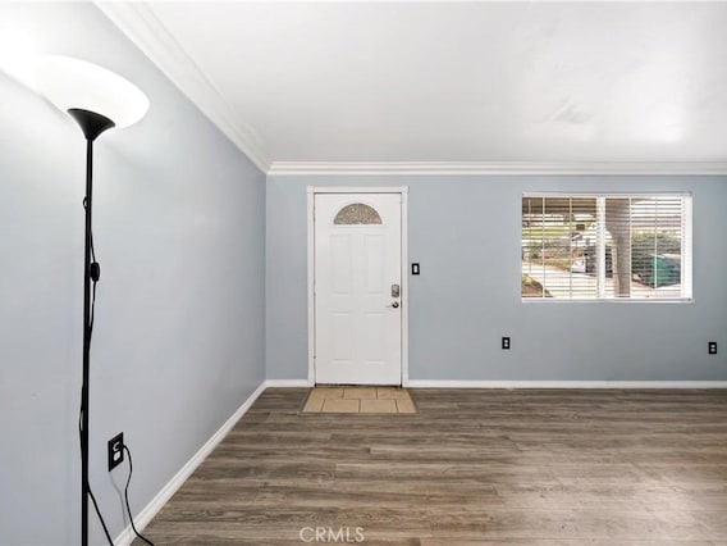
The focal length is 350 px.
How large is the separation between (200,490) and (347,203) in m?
2.70

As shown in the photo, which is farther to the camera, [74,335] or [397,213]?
[397,213]

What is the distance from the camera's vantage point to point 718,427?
9.20 ft

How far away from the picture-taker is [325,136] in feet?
9.48

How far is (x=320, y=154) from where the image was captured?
11.0 ft

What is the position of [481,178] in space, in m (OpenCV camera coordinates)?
(1.22, -0.98, 3.70)

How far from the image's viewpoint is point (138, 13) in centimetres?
147

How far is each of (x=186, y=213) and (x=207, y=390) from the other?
116 cm

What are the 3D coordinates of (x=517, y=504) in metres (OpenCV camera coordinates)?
(0.81, 1.21, 1.88)

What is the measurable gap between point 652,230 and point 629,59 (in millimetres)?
2649

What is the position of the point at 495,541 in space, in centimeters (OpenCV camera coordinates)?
(60, 122, 162)

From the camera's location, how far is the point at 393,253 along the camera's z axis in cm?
370

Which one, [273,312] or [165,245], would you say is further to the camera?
[273,312]

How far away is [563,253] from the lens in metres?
3.75

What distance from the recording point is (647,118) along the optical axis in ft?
8.38

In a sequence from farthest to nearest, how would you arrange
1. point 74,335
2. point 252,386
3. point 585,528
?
point 252,386 → point 585,528 → point 74,335

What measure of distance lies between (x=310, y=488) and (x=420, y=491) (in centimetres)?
61

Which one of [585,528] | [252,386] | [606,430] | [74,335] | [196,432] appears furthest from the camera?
[252,386]

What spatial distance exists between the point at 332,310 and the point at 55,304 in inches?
105

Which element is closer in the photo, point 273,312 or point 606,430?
point 606,430

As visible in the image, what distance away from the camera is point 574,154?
11.0 feet

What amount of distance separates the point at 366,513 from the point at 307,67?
7.65 feet

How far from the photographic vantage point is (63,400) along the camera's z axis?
1.21 metres
